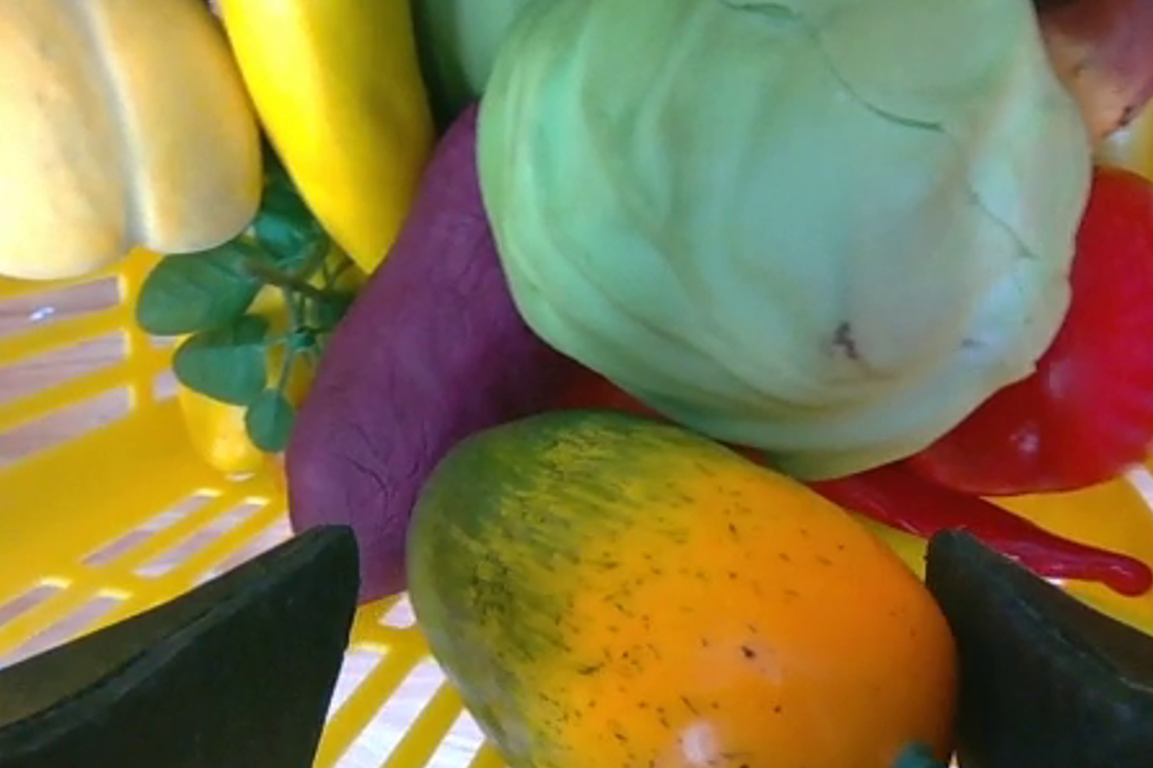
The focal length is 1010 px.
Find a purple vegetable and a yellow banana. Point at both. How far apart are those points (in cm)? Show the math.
Purple vegetable: at (407, 363), depth ≈ 19.6 cm
Yellow banana: at (329, 27), depth ≈ 18.0 cm
Offset across the image ≈ 6.0 cm
Depth offset = 19.6 − 18.0 = 1.6 cm
Total distance = √(offset across the image² + depth offset²) = √(6.0² + 1.6²) = 6.2 cm
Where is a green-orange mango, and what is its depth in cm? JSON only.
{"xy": [688, 647], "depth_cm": 11.2}
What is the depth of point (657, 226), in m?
0.134
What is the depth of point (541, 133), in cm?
14.1
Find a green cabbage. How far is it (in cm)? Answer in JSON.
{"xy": [779, 159], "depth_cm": 12.6}
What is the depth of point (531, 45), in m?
0.145
